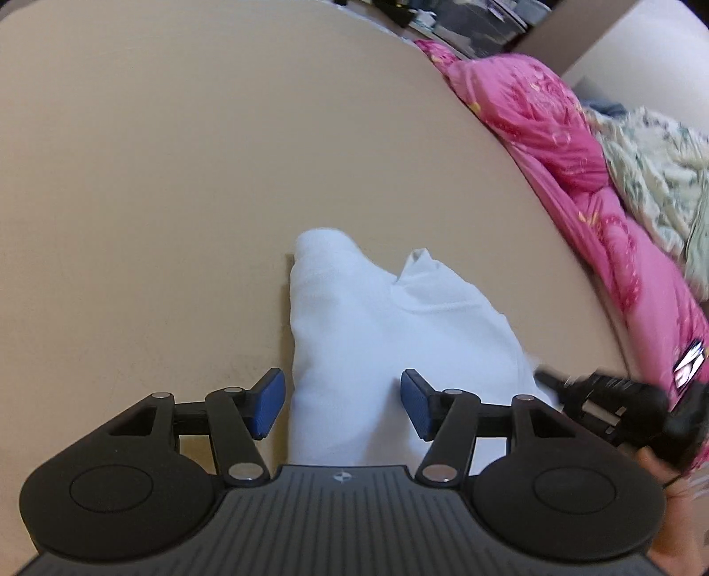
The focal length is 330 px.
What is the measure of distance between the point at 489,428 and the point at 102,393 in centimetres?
16.4

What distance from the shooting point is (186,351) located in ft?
0.504

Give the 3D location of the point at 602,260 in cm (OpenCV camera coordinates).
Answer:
(68.2, -10.4, 68.4)

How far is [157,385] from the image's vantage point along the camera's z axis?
0.138m

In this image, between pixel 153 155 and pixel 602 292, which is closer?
pixel 153 155

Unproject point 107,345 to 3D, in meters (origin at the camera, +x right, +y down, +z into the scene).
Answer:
(-0.118, 0.023, 0.132)

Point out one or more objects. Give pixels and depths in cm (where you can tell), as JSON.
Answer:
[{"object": "pale floral cloth", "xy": [656, 177]}, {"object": "small white garment", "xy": [377, 336], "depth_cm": 17.8}, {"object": "beige table", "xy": [177, 177], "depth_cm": 19.8}, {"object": "pink quilted cover", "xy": [554, 146], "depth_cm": 75.8}]

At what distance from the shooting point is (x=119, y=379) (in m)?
0.128

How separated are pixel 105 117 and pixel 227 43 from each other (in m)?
0.257

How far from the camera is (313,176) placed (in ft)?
0.897

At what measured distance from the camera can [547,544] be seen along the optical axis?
0.120 feet

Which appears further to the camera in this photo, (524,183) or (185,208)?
(524,183)

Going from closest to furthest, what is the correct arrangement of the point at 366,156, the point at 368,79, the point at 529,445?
the point at 529,445 → the point at 366,156 → the point at 368,79

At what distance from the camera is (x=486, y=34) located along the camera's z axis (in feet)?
4.621

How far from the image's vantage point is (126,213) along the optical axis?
166mm

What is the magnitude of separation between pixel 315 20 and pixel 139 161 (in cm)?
71.9

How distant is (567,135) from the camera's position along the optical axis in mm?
739

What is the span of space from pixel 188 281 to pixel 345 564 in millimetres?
167
